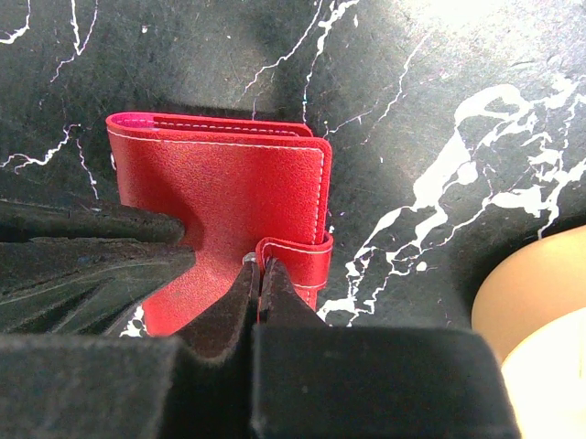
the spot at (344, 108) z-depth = 5.3 inches.
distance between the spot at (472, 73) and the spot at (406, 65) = 0.8 inches.
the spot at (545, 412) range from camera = 7.0 inches.
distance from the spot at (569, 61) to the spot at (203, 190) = 4.8 inches.
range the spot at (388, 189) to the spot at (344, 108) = 1.4 inches.
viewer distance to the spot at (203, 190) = 5.5 inches.
